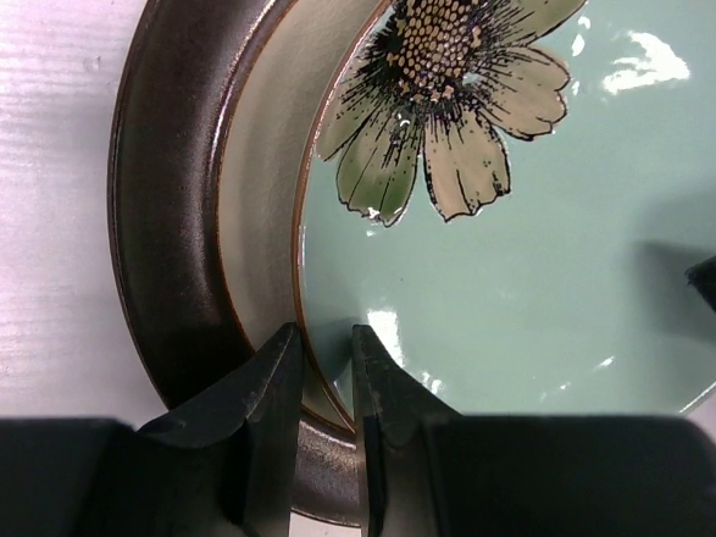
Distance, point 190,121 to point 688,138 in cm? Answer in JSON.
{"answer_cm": 17.4}

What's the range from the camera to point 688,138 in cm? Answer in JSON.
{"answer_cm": 17.8}

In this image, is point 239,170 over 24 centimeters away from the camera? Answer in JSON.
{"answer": false}

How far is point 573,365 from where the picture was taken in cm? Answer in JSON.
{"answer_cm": 19.2}

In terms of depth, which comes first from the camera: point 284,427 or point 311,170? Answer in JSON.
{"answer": "point 284,427"}

